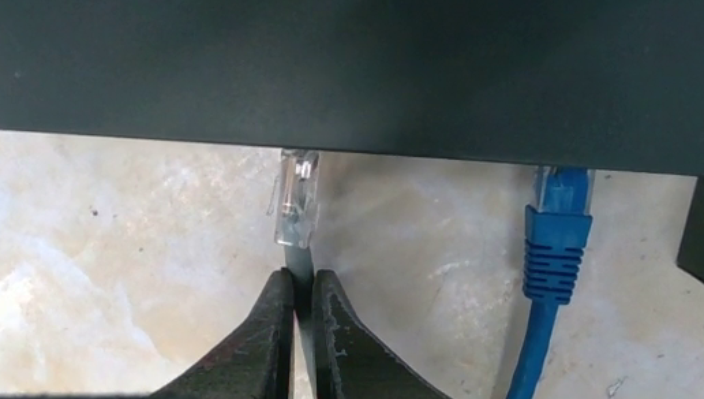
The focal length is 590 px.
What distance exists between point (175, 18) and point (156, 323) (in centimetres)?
8.4

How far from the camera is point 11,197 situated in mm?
158

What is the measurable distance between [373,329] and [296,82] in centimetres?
7.1

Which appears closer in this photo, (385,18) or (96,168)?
(385,18)

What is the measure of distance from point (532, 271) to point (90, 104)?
10.7 cm

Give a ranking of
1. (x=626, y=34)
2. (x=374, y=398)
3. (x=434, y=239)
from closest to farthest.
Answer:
(x=374, y=398)
(x=626, y=34)
(x=434, y=239)

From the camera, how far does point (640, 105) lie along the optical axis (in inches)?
4.76

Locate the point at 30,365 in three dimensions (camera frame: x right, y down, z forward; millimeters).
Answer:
(-94, 48, 167)

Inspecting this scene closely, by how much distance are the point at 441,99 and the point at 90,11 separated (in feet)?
0.252

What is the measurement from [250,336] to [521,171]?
3.31 inches

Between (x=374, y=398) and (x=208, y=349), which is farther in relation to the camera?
(x=208, y=349)

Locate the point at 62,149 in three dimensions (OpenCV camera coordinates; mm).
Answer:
(-78, -13, 154)

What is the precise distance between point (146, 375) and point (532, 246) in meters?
0.111

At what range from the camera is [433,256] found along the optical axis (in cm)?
15.4

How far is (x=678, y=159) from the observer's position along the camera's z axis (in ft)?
0.401

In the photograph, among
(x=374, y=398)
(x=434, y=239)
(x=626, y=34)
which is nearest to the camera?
(x=374, y=398)

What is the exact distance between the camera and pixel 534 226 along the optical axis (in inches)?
5.39

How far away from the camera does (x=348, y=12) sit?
0.121 meters

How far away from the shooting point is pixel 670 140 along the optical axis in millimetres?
122

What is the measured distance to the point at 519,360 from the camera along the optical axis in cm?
15.1

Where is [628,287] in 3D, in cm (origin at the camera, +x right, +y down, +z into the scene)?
(7.0, 2.2, 15.3)

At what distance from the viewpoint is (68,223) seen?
0.158 meters

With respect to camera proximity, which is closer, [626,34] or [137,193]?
[626,34]
